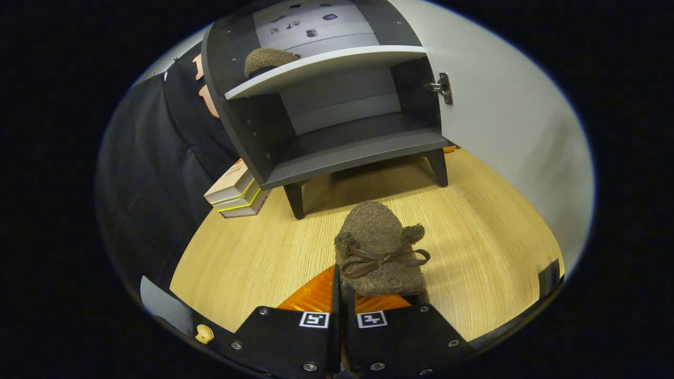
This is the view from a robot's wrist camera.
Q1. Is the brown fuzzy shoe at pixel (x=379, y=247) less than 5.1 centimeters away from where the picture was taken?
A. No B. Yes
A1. A

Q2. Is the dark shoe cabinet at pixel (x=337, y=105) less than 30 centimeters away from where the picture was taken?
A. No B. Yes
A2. A

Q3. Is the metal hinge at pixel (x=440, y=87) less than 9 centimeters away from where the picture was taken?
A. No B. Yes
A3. A

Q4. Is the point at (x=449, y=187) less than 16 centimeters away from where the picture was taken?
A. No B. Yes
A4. A

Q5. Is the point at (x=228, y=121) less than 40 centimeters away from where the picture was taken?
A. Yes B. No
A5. A

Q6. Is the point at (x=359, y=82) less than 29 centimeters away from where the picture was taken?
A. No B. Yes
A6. A

